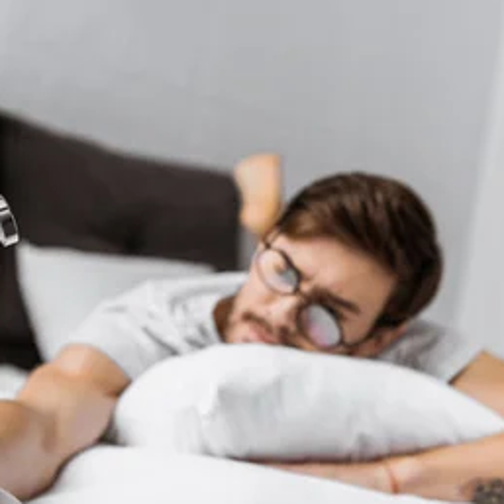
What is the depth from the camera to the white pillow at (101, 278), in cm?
176.4
